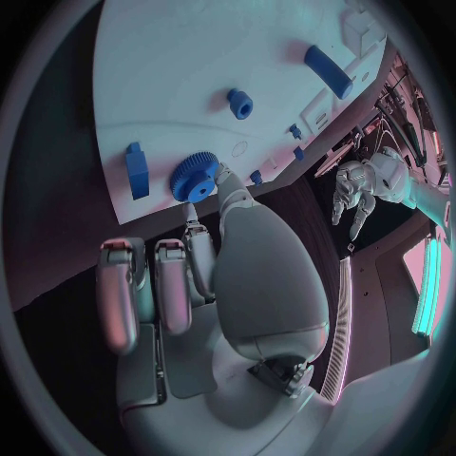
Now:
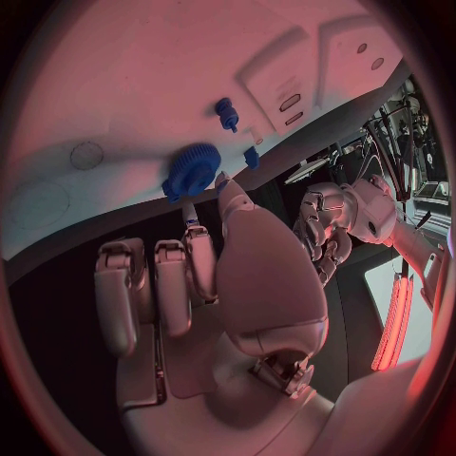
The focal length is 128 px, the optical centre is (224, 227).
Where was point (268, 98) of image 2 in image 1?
[311, 119]
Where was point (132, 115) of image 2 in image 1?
[264, 131]
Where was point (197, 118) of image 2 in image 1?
[281, 133]
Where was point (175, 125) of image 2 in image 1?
[273, 137]
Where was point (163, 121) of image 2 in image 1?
[271, 135]
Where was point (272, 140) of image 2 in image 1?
[309, 139]
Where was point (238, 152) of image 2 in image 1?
[291, 151]
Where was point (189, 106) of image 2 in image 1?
[281, 128]
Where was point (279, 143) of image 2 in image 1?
[313, 140]
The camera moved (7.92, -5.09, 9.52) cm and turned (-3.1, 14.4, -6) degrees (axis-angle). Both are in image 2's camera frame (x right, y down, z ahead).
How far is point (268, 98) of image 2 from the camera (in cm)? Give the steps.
Match in image 1: (311, 119)
Lens distortion: too large to triangulate
Depth by eye: about 8.1 cm
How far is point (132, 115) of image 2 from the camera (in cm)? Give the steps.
Match in image 1: (264, 131)
Lens distortion: too large to triangulate
Depth by eye: about 5.2 cm
